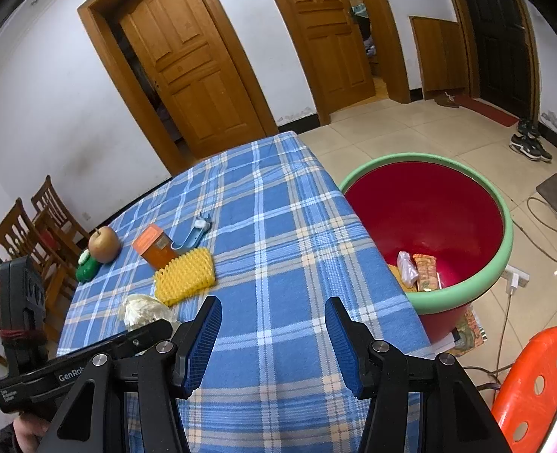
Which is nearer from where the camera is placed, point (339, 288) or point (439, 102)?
point (339, 288)

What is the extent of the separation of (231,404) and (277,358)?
5.4cm

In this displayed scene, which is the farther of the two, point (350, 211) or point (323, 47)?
point (323, 47)

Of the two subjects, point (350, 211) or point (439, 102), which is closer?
point (350, 211)

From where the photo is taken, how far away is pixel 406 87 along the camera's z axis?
5.507 ft

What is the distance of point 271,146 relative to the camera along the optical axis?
1.415 feet

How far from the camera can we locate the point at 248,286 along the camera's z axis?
21.9cm

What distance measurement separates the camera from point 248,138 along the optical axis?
203.0 centimetres

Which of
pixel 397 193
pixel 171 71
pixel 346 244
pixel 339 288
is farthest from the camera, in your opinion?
pixel 171 71

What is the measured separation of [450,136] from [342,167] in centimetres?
86.6

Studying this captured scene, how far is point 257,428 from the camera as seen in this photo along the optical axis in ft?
0.394

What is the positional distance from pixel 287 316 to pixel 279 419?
0.086 m

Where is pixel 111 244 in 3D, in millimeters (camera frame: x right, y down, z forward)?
(-308, 28, 349)

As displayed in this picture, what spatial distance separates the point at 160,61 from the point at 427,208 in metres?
2.264

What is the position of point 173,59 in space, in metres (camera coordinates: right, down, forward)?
(-0.898, -1.474, 1.495)

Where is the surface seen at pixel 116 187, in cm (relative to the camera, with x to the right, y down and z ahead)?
(-149.2, -38.4, 175.7)

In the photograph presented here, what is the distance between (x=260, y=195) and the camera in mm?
327

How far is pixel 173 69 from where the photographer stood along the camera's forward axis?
156.2cm

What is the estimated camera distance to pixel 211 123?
1.954 metres

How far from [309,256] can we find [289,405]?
135mm

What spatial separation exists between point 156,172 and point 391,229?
1.945 m

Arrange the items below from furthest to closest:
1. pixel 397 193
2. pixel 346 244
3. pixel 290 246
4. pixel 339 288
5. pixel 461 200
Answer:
pixel 397 193
pixel 461 200
pixel 290 246
pixel 346 244
pixel 339 288

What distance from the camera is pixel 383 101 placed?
1.899m
